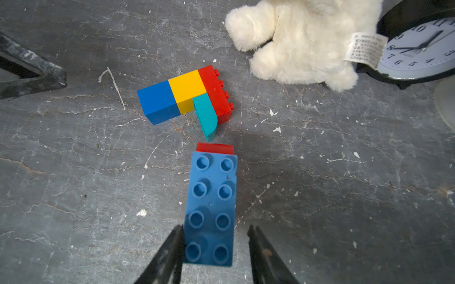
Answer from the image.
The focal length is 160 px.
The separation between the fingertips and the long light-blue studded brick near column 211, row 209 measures 1.7 cm.
